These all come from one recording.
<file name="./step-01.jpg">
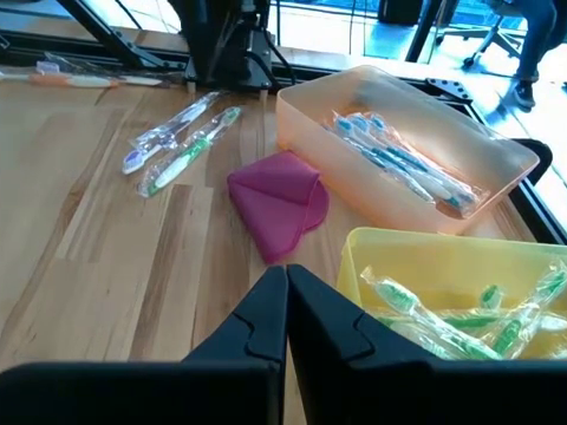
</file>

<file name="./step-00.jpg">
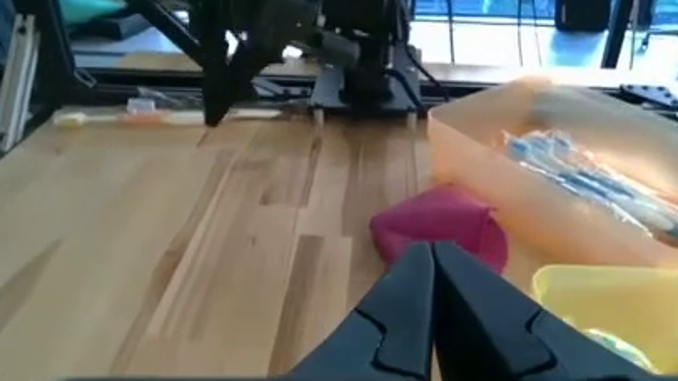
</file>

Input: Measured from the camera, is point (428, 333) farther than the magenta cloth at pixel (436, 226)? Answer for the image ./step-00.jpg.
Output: no
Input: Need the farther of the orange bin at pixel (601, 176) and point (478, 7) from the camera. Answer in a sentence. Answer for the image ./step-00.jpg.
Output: Comparing how far the orange bin at pixel (601, 176) and point (478, 7) are from the camera, the farther is point (478, 7).
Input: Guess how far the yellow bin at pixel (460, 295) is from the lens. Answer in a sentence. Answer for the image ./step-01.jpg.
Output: Relative to the camera, the yellow bin at pixel (460, 295) sits at a depth of 0.355 m.
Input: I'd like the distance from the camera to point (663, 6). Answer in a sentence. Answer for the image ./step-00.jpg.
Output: In camera coordinates, point (663, 6) has a depth of 3.396 m.
